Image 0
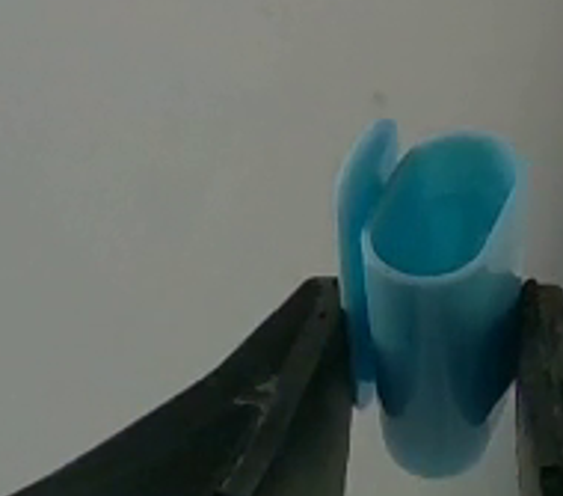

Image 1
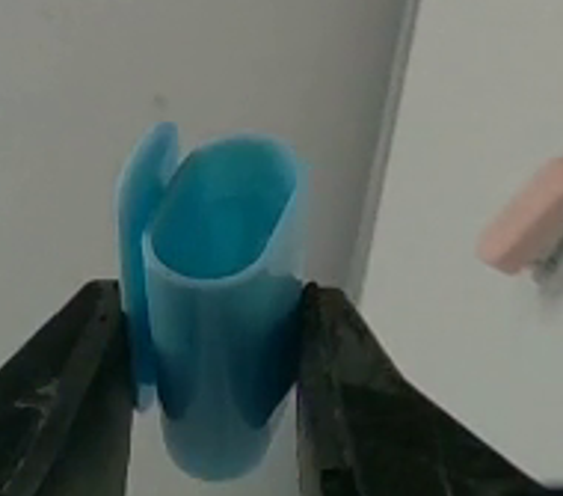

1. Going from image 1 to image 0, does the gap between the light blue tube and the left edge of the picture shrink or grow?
grow
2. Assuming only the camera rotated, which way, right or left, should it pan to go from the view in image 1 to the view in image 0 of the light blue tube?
left
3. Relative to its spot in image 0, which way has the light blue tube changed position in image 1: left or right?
left
